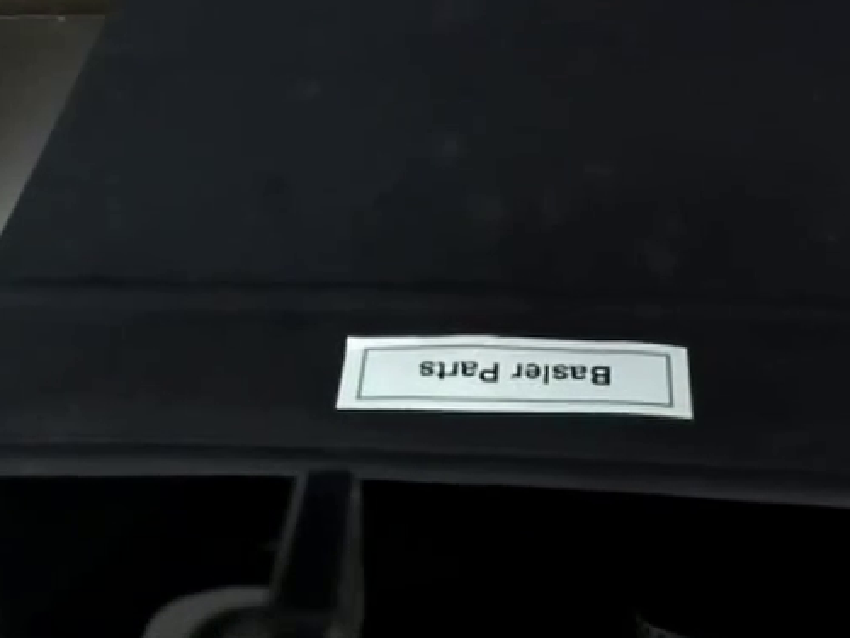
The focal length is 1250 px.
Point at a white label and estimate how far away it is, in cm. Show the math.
Pixel: (410, 373)
Edge pixels: (343, 370), (690, 380)
Apparent size = √((690 − 343)² + (380 − 370)²) = 347 px
Real size ≈ 8.9 cm
Depth = focal length × real size ÷ apparent size = 1250 × 8.9 ÷ 347 = 32.1 cm
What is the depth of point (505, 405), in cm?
31.1
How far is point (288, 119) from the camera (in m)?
0.40
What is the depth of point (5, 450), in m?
0.31
